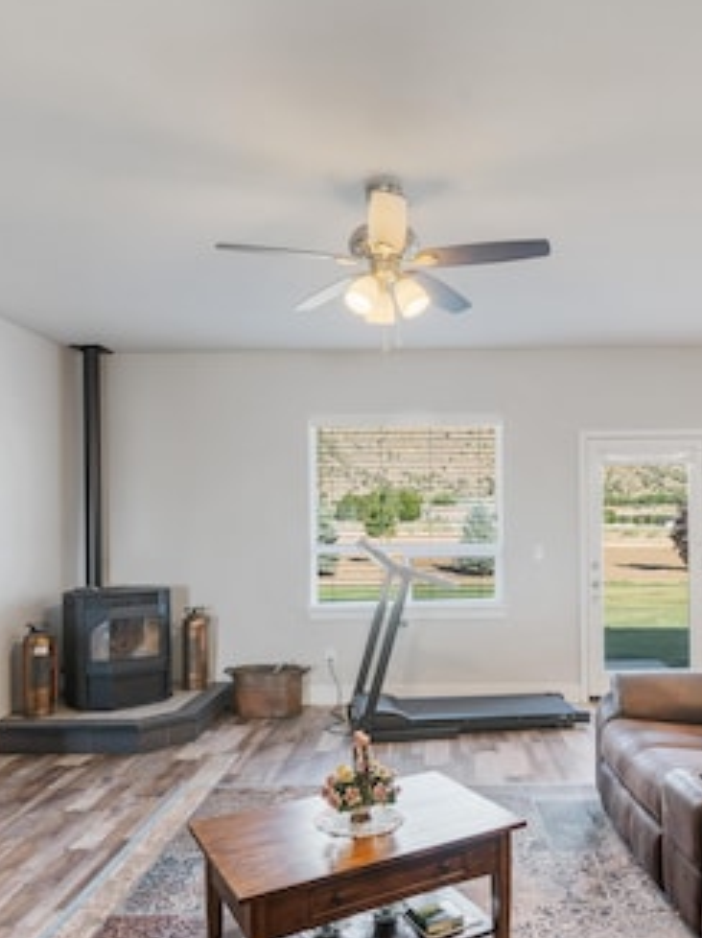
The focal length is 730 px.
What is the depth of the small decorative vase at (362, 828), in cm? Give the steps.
Opposite edges: (315, 823), (403, 819)
Real size ≈ 28.3 cm
Size in pixels = √((403 - 315)² + (823 - 819)²) = 88 px
Distance from the camera = focal length · real size / size in pixels = 730 · 28.3 / 88 = 234.8 cm
